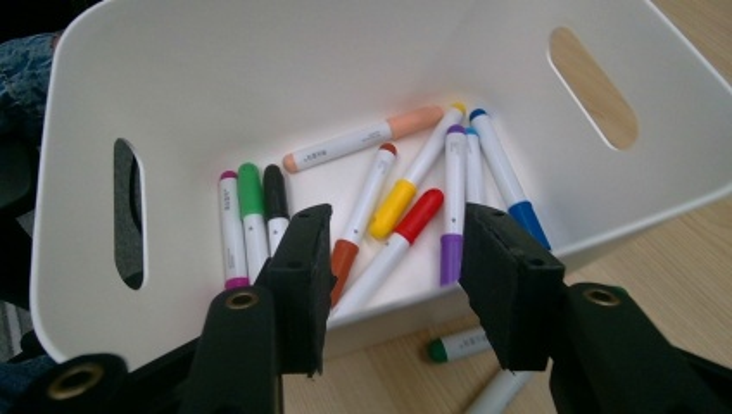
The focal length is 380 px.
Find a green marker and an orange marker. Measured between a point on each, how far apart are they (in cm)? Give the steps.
Green marker: pixel (251, 185), depth ≈ 27.5 cm
Orange marker: pixel (399, 125), depth ≈ 29.9 cm
Gap in the image plane ≈ 12.2 cm
Depth gap = 29.9 - 27.5 = 2.4 cm
Total distance = √(gap in the image plane² + depth gap²) = √(12.2² + 2.4²) = 12.4 cm
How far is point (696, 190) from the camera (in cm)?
15.0
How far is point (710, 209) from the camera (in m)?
0.277
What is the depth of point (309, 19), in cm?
22.5
